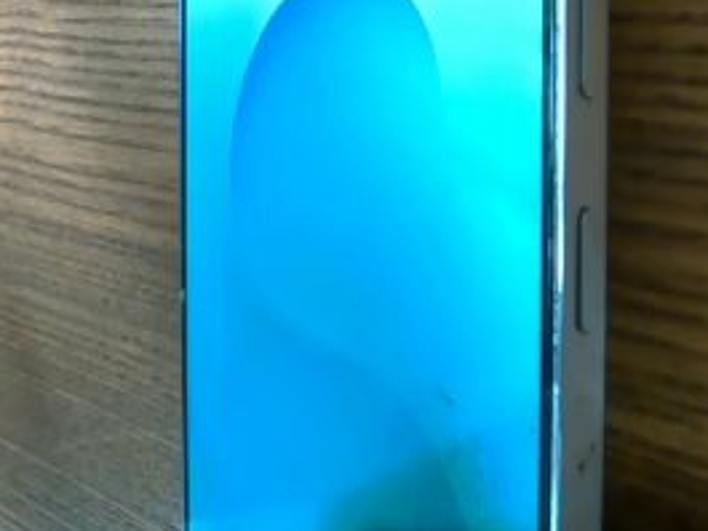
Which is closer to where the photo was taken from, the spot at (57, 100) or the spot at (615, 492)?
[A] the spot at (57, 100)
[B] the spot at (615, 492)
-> [B] the spot at (615, 492)
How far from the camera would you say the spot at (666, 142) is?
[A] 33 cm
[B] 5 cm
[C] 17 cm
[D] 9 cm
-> [D] 9 cm
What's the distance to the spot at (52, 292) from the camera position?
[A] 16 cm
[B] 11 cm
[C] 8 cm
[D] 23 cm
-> [A] 16 cm
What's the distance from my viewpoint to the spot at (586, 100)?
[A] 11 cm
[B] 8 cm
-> [B] 8 cm
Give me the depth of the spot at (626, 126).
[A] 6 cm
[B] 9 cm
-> [B] 9 cm
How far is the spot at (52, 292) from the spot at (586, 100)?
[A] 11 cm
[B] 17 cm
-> [A] 11 cm
